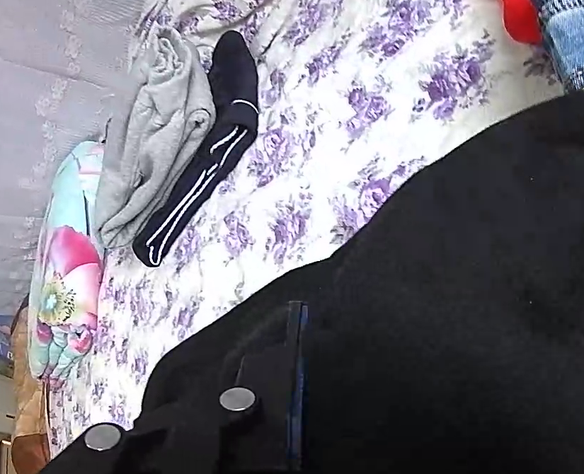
Q: I want to know how far the surface at (72, 183) is from the surface at (28, 106). Report lengths in cm. Just the number.
A: 20.0
Q: Between the surface at (90, 393) and the surface at (454, 61), what's the distance? Report lengths in cm. Just the number.
A: 68.3
Q: Check which of the surface at (454, 61) and the surface at (16, 58) is farther from the camera.
A: surface at (16, 58)
Q: Ranking the surface at (451, 50) and the surface at (72, 183) by distance from the camera, which comes out farther?
A: surface at (72, 183)
Q: Please determine how far apart the surface at (388, 80) and the surface at (16, 58) are. Report lengths in cm. Just the number.
A: 76.5
Q: From this vantage point, how far off is the surface at (90, 393)? Report lengths in cm. Just the number.
A: 62.5
Q: Guess how far the surface at (388, 80) is from the lens. Report lengths in cm. Just the number.
A: 28.3
